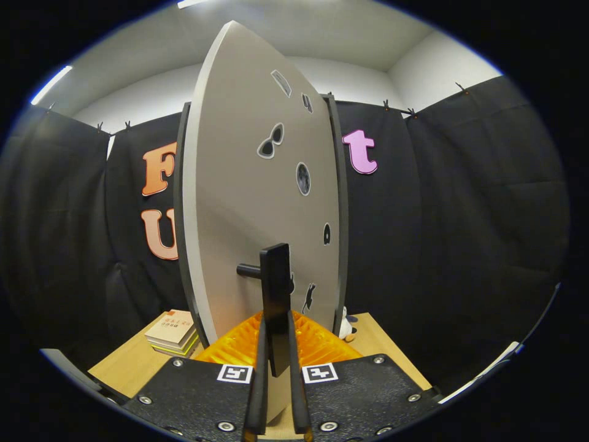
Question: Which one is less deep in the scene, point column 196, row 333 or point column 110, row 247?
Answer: point column 196, row 333

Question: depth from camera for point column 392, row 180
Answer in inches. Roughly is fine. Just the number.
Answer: 35

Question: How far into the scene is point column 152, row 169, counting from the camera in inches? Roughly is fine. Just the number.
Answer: 32

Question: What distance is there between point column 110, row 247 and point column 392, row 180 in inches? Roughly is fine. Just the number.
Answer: 61

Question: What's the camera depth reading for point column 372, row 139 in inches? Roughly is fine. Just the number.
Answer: 35

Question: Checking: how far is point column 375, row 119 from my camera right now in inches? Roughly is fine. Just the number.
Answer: 35

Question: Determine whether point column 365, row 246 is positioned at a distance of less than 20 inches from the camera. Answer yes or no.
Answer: No

